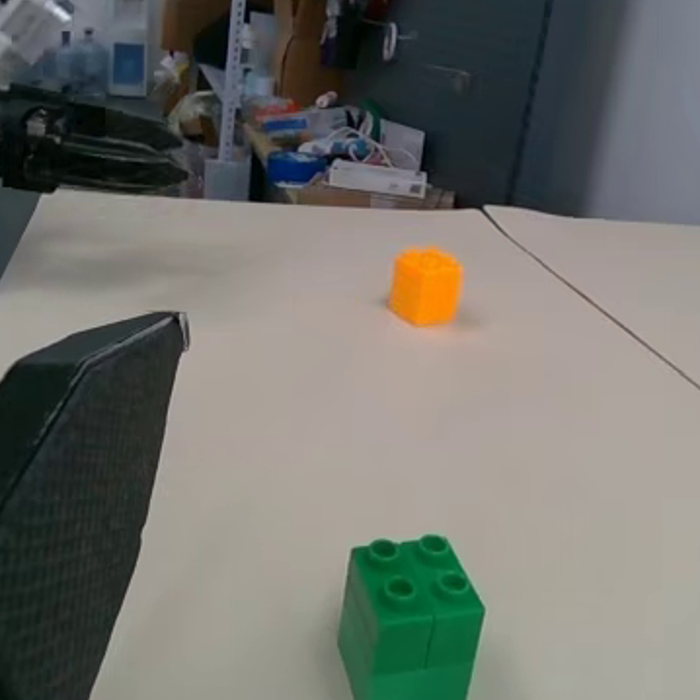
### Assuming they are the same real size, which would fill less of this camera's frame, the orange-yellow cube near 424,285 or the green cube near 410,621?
The orange-yellow cube

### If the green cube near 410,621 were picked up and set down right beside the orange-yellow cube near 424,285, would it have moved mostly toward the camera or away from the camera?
Away from the camera

